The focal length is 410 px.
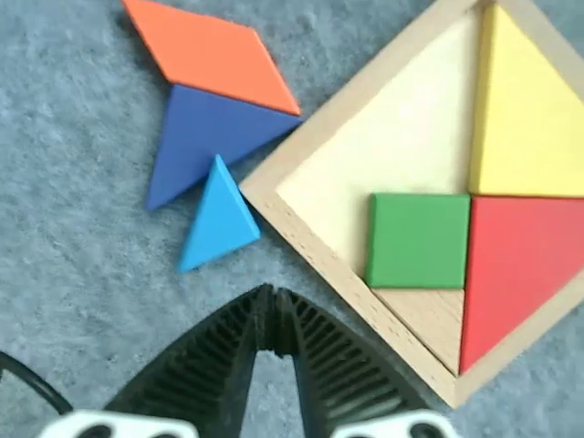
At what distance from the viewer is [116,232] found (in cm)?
15.7

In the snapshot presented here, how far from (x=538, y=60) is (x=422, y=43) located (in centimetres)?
4.1

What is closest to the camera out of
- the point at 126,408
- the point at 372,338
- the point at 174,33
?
the point at 126,408

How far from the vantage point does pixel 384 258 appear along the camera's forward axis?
0.492ft

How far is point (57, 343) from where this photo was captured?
0.16m

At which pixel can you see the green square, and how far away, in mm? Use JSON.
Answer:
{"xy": [419, 239], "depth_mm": 150}

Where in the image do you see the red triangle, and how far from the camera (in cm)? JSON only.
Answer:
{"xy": [520, 275], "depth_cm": 15.2}

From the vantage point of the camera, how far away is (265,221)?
159mm

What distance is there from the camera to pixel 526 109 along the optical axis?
5.78 inches

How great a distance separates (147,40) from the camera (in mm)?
143

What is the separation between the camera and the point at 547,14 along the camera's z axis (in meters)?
0.15

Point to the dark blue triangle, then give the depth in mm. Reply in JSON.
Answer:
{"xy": [205, 137], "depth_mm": 147}

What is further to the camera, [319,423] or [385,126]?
[385,126]

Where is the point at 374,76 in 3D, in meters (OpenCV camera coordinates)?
(0.026, -0.051, 0.147)

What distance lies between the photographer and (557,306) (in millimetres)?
155

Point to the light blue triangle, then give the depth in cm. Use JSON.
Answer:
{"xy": [217, 214], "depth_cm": 14.9}

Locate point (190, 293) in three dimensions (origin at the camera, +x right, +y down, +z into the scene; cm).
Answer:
(-4.4, 2.9, 16.0)

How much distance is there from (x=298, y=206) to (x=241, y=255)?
30 millimetres

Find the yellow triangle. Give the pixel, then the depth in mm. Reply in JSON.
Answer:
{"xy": [529, 109], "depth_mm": 147}

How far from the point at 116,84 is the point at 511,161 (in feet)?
0.48

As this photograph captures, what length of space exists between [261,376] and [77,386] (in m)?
0.07

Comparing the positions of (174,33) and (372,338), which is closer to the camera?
(174,33)
